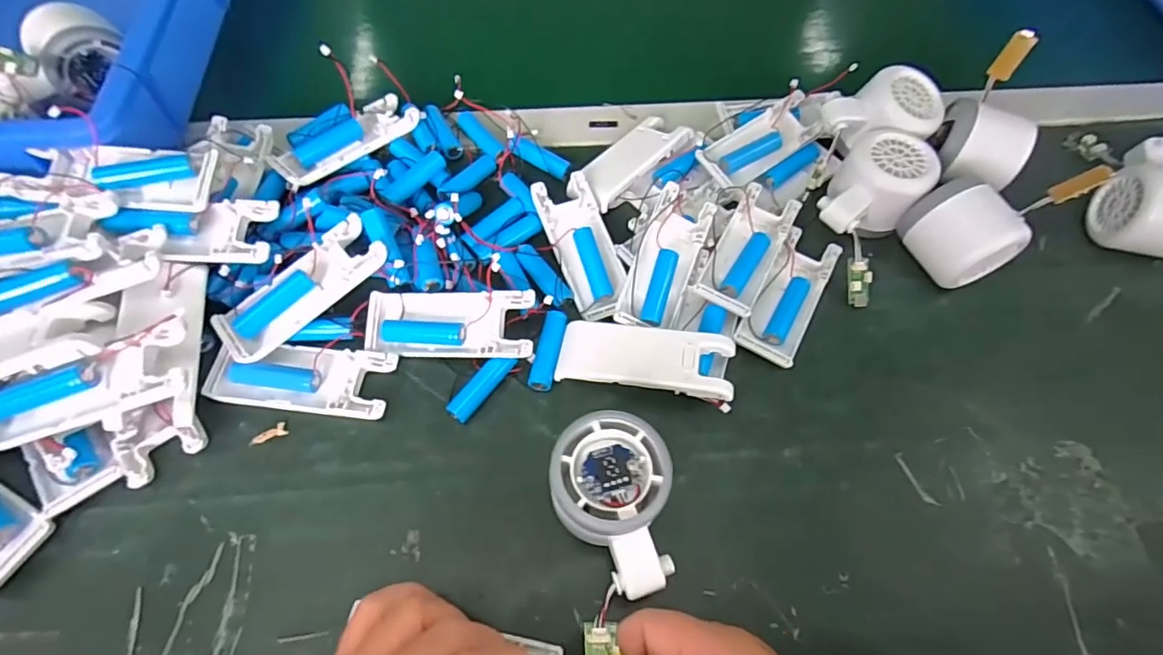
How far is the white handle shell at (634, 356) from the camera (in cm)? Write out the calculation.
Endpoints: (556, 365), (733, 387)
Real size ≈ 10.8 cm
Size in pixels = sqrt((733 - 556)^2 + (387 - 365)^2) = 178 px
Focal length ≈ 550 px
Distance = focal length * real size / size in pixels = 550 * 10.8 / 178 = 33.4 cm
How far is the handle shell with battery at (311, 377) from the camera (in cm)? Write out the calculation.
Endpoints: (202, 385), (386, 404)
Real size ≈ 11.0 cm
Size in pixels = sqrt((386 - 202)^2 + (404 - 385)^2) = 185 px
Distance = focal length * real size / size in pixels = 550 * 11.0 / 185 = 32.7 cm
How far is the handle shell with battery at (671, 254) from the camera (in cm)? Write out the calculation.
Endpoints: (678, 184), (623, 324)
Real size ≈ 9.8 cm
Size in pixels = sqrt((678 - 623)^2 + (324 - 184)^2) = 150 px
Distance = focal length * real size / size in pixels = 550 * 9.8 / 150 = 35.9 cm
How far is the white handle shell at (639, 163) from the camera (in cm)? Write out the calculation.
Endpoints: (599, 209), (695, 132)
Real size ≈ 9.1 cm
Size in pixels = sqrt((695 - 599)^2 + (209 - 132)^2) = 123 px
Distance = focal length * real size / size in pixels = 550 * 9.1 / 123 = 40.7 cm
